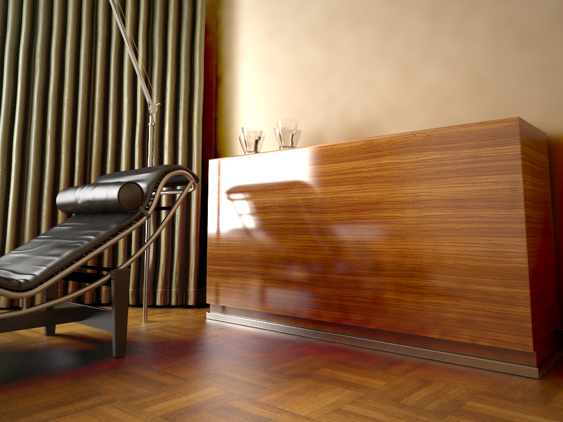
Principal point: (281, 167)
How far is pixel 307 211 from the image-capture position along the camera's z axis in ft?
7.58

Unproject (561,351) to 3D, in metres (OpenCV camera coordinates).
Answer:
(1.08, 0.72, 1.88)

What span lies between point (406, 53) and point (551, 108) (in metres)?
0.77

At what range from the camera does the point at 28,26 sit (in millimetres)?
3230

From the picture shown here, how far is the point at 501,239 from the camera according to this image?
1.73m

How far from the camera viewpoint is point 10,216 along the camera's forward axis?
3.05 m

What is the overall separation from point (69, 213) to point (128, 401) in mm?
1205

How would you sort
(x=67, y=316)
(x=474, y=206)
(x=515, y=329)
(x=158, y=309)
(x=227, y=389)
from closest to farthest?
(x=227, y=389) < (x=515, y=329) < (x=474, y=206) < (x=67, y=316) < (x=158, y=309)

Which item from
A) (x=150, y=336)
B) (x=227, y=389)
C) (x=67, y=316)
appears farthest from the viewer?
(x=150, y=336)

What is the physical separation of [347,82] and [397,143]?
0.83 meters

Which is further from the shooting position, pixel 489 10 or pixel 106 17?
pixel 106 17

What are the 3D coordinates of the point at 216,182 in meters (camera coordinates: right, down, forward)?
(-0.37, 0.09, 2.75)

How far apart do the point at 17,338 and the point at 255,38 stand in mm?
2228

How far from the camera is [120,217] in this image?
6.76 feet

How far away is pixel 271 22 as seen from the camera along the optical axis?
3.21 metres

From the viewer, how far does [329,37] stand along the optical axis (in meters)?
2.88

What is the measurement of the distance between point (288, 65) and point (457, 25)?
1078mm

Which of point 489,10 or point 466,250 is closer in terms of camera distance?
point 466,250

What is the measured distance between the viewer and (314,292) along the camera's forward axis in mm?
2238

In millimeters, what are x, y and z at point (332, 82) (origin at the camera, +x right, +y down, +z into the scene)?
(297, -497, 2834)

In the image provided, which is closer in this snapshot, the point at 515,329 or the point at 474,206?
the point at 515,329

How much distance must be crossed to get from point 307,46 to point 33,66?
72.9 inches

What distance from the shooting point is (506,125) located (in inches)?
69.2
